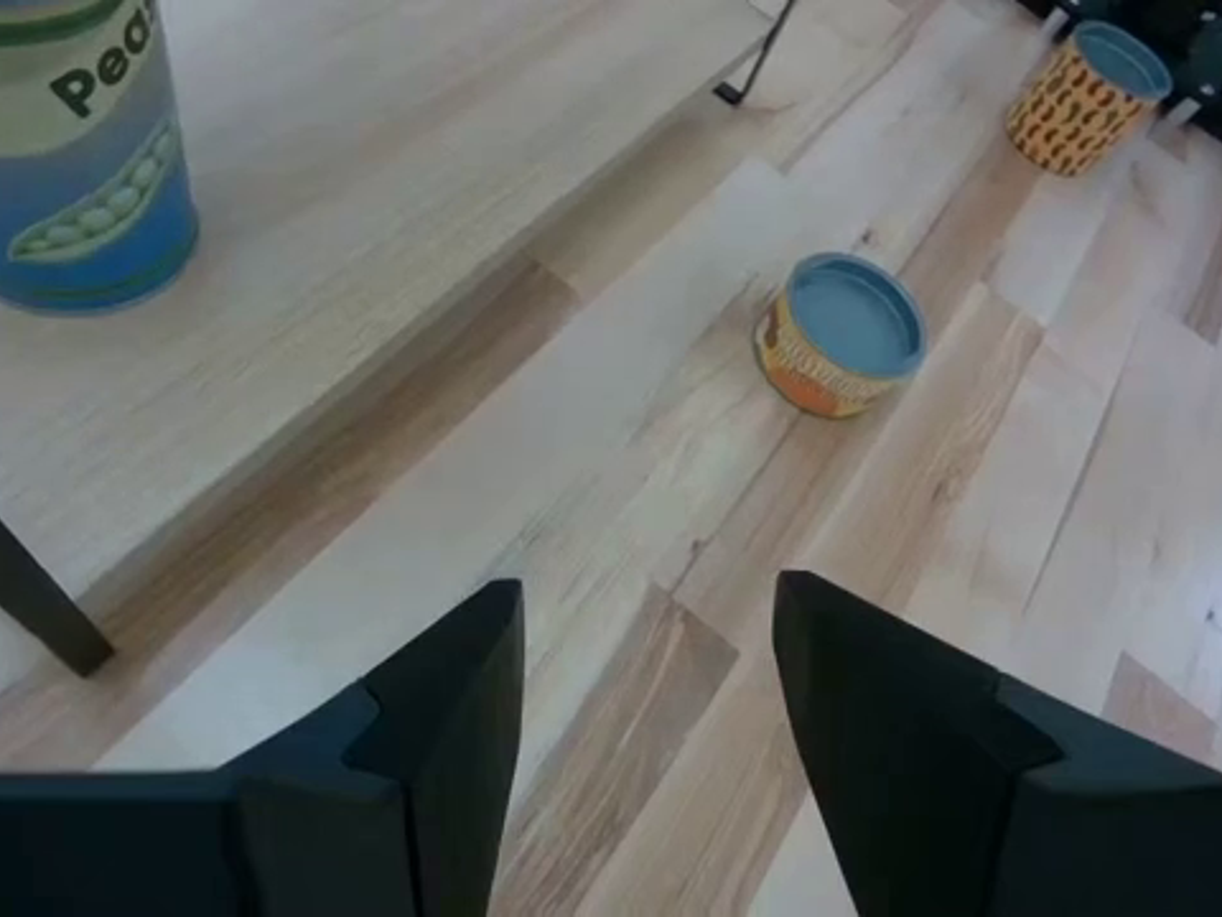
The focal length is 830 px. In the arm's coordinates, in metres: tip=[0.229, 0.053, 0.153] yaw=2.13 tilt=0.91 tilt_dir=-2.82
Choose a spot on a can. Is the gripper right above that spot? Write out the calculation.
Can: pixel (16, 85)
Going straight down, the gripper lands at: (444, 797)
Offset right in the picture: about -0.122 m
Offset up in the picture: about 0.119 m
Picture right, in the arm's axes = (cos(yaw), sin(yaw)) = (cos(2.13), sin(2.13)) = (-0.531, 0.848)
Picture up, in the arm's axes = (-sin(yaw), cos(yaw)) = (-0.848, -0.531)
Move = offset right * picture right + offset up * picture up = -0.122 * (-0.531, 0.848) + 0.119 * (-0.848, -0.531) = (-0.036, -0.167) m
Goal = tip + move = (0.229, 0.053) + (-0.036, -0.167) = (0.193, -0.114) m
Distance to move = sqrt((-0.036)^2 + (-0.167)^2) = 0.171 m
Lined up (within 0.02 m)? 0.171 >= 0.02, so no
